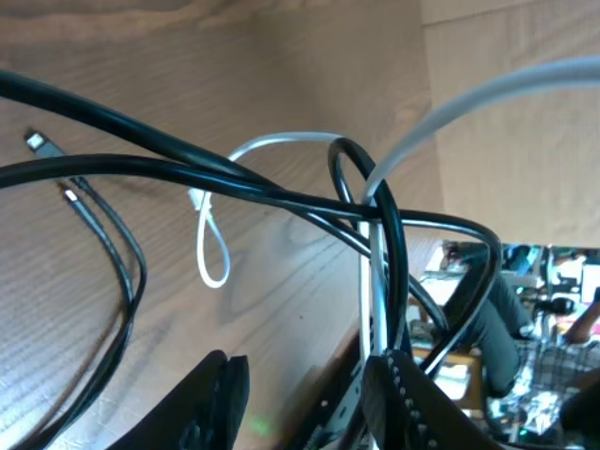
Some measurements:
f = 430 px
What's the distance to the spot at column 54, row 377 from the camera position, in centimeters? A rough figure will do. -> 24 cm
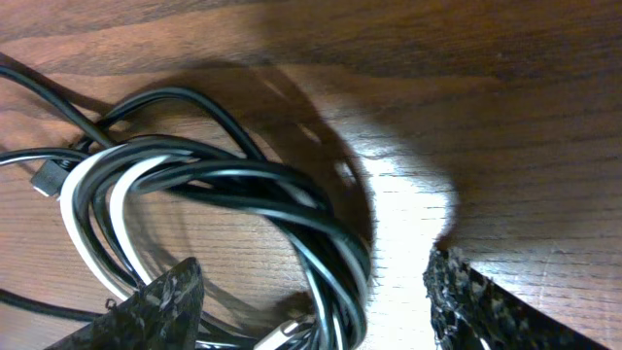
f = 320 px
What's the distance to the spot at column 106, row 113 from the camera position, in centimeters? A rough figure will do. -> 11 cm
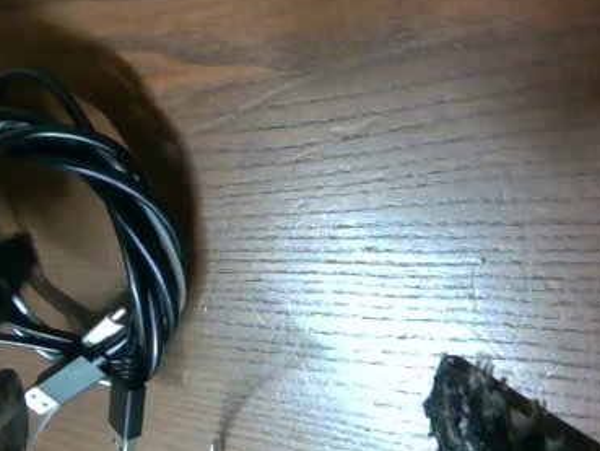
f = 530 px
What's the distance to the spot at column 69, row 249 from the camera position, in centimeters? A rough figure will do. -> 20 cm
